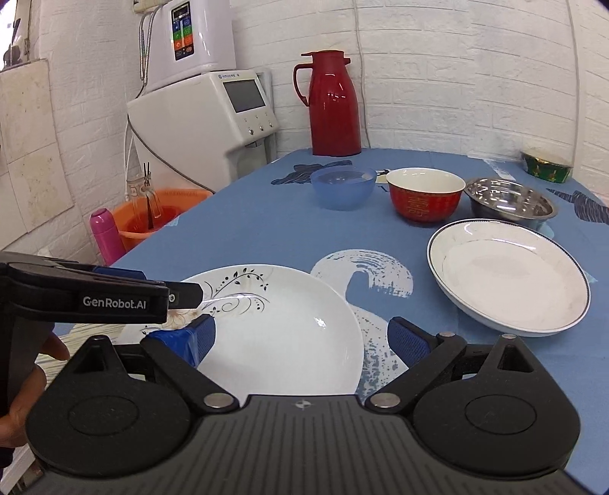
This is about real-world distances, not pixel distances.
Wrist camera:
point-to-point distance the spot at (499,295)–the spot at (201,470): 263 mm
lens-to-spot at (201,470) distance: 34 mm
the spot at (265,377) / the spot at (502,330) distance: 172 mm
